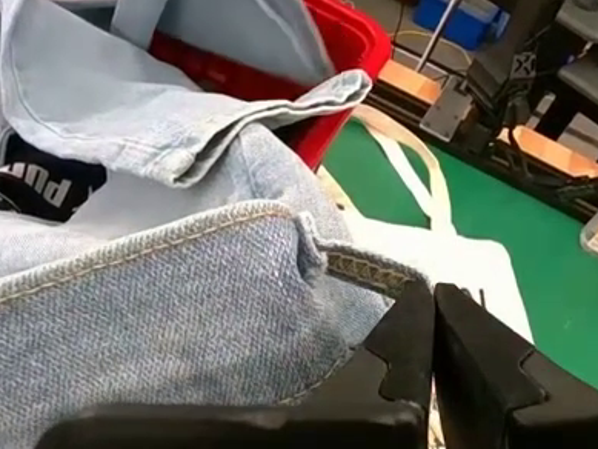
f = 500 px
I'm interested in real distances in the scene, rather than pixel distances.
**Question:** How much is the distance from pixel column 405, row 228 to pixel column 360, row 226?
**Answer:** 5.8 cm

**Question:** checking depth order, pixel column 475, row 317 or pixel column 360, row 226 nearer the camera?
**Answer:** pixel column 475, row 317

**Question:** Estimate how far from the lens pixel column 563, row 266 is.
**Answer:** 61.4 cm

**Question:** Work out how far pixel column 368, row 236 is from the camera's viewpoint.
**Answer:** 57.5 cm

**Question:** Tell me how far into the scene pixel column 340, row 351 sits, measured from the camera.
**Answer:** 12.7 cm

